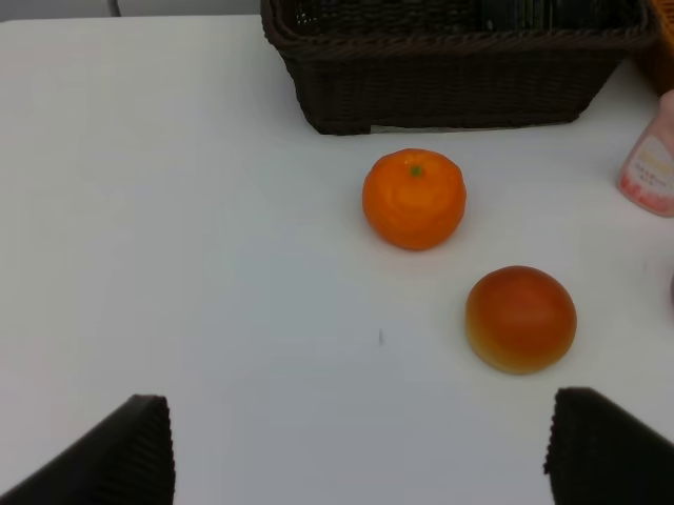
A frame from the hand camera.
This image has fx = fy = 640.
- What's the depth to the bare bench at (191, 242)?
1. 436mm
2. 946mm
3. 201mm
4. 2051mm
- 1.
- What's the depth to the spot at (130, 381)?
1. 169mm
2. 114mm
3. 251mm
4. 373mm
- 4.
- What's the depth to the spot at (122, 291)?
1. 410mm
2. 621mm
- 1.
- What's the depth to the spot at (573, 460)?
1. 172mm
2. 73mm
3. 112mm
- 3.
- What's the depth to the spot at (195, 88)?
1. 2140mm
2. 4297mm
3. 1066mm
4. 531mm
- 4.
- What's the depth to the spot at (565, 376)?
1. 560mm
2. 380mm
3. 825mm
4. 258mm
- 2.
